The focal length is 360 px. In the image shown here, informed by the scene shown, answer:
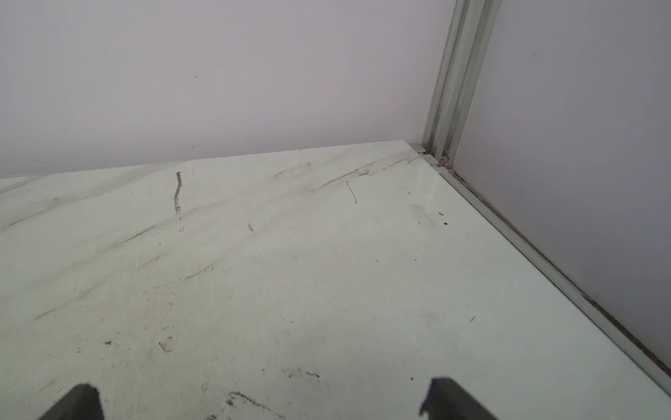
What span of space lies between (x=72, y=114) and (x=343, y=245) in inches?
12.12

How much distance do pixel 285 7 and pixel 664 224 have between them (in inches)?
13.78

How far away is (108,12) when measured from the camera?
30.3 centimetres

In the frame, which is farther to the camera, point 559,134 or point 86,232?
point 559,134

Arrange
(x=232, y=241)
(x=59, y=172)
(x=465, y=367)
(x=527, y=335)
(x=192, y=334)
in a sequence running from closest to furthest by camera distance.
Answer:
(x=192, y=334) < (x=465, y=367) < (x=527, y=335) < (x=232, y=241) < (x=59, y=172)

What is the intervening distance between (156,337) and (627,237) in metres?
0.36

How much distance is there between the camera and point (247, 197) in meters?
0.34

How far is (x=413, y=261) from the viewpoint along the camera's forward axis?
1.010ft

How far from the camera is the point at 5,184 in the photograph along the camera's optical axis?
0.31 meters

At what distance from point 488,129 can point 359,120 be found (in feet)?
0.46

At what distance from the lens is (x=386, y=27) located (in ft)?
1.38

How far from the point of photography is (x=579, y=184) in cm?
36.4

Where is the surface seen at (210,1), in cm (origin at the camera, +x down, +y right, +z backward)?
(-19.3, -12.4, -33.4)

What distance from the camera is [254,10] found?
1.164 feet

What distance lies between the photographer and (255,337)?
0.23 meters

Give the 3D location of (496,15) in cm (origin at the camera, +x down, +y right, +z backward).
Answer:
(-19.3, 16.4, -42.1)

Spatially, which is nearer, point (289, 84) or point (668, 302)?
point (668, 302)

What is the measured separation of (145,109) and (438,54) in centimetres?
34.7

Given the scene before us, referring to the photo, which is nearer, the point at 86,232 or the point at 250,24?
the point at 86,232

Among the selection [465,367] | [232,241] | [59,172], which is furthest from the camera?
[59,172]

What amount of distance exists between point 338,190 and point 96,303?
0.23 metres

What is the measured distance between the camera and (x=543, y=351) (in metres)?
0.26

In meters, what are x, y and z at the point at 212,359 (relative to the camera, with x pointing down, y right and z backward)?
(0.085, -0.076, -0.213)
